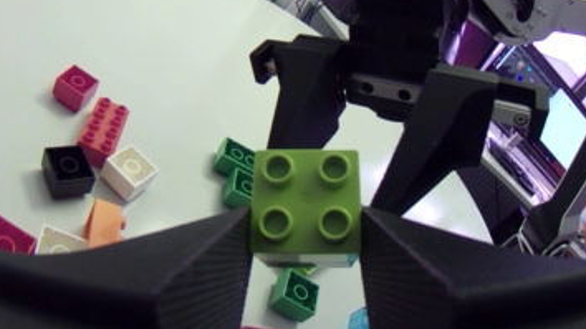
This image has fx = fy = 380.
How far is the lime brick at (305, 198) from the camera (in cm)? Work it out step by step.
Actual span ≈ 3.4 cm
Edge pixels: (305, 149), (305, 262)
Apparent span = 262 - 149 = 113 px
Distance = focal length · actual span / apparent span = 380 · 3.4 / 113 = 11.4 cm
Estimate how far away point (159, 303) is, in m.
0.042
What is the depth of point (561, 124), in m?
1.587
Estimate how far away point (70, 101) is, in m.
0.281
